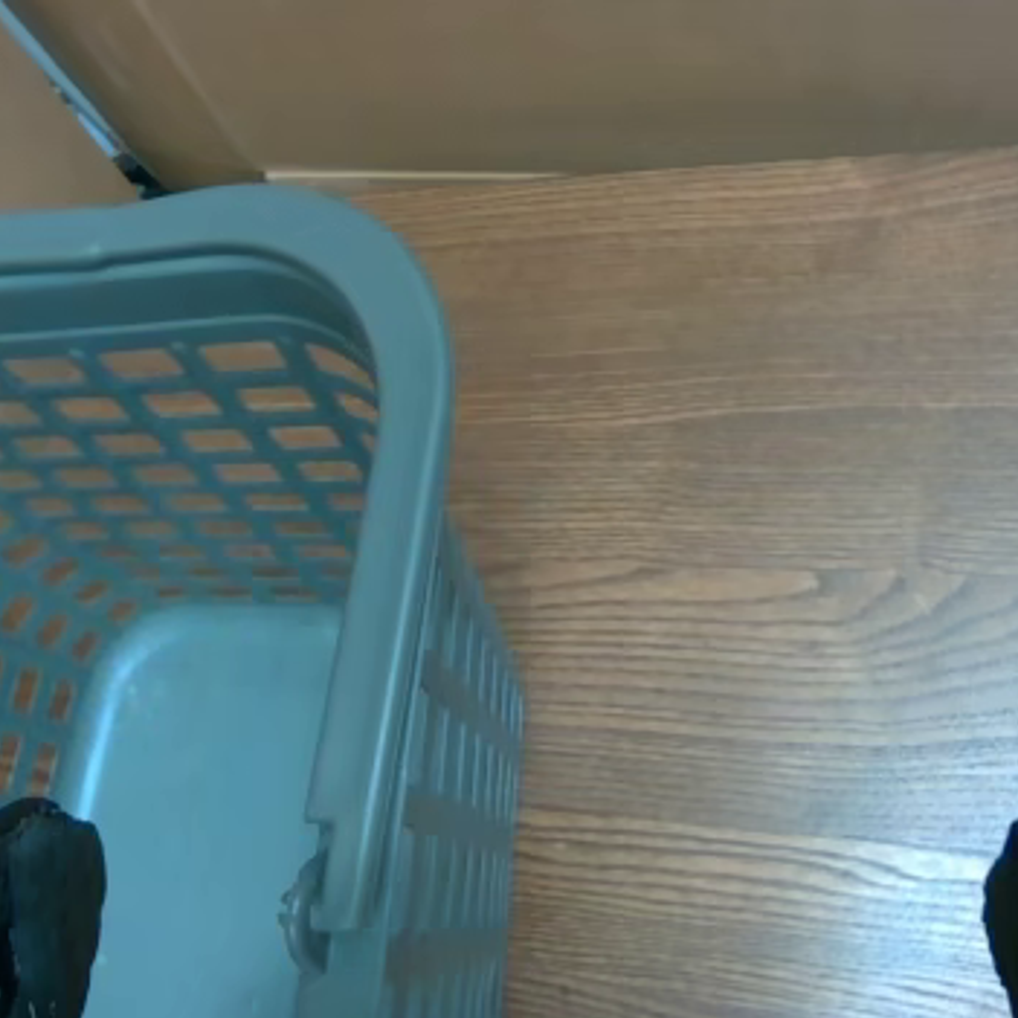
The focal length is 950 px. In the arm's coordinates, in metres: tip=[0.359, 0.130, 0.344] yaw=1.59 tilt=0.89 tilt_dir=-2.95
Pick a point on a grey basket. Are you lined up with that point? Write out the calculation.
Grey basket: at (30, 549)
Spot straight below the gripper: (702, 925)
Error right in the image ≈ -0.281 m
Error up in the image ≈ 0.151 m
Image right, in the arm's axes = (cos(yaw), sin(yaw)) = (cos(1.59), sin(1.59)) = (-0.019, 1.000)
Image up, in the arm's axes = (-sin(yaw), cos(yaw)) = (-1.000, -0.019)
Move = error right × image right + error up × image up = -0.281 × (-0.019, 1.000) + 0.151 × (-1.000, -0.019) = (-0.146, -0.284) m
New position = tip + move = (0.359, 0.130) + (-0.146, -0.284) = (0.213, -0.154) m
Distance to move = √((-0.146)² + (-0.284)²) = 0.319 m
Lined up (within 0.02 m)? 0.319 ≥ 0.02, so no
